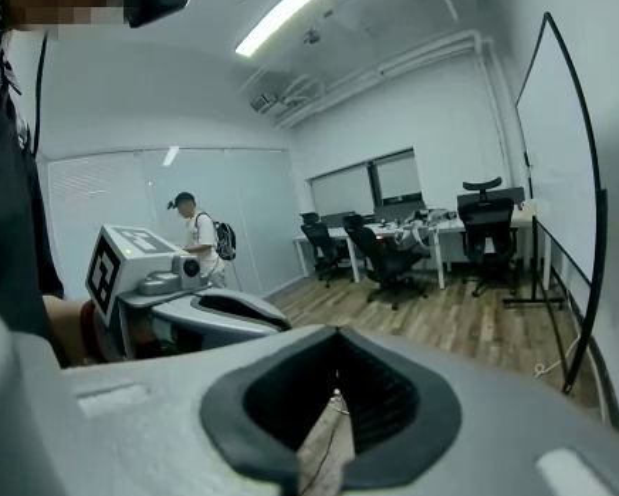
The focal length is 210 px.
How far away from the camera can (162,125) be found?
2.473 meters

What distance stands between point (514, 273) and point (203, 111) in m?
4.903

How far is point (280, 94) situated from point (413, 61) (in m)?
2.356

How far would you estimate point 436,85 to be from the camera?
2.030 metres

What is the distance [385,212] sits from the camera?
10.327 ft

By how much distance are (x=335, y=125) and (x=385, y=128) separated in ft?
3.123

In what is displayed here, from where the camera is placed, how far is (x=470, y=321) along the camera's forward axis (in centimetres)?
161.5

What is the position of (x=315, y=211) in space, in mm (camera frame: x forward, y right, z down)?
(4437, 126, -771)

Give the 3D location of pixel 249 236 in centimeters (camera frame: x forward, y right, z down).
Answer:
(353.7, -100.1, -17.7)

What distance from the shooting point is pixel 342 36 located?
2.081m

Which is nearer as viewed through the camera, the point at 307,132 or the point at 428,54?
the point at 428,54

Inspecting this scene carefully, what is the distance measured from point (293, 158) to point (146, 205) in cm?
271.9

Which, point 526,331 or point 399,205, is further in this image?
point 399,205

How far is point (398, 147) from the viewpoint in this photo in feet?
8.973

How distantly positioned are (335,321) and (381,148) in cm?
255.7

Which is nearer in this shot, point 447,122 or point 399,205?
point 447,122

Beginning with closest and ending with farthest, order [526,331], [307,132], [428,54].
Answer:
[526,331], [428,54], [307,132]

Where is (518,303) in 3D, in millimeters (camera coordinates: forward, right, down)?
(1479, 1974, 610)

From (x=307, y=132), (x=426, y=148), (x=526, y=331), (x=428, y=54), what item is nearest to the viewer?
(x=526, y=331)

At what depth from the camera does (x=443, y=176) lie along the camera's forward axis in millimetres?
2440

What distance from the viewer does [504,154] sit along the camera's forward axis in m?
1.768

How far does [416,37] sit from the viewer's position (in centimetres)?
185.1

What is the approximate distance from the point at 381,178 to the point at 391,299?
1.910 meters
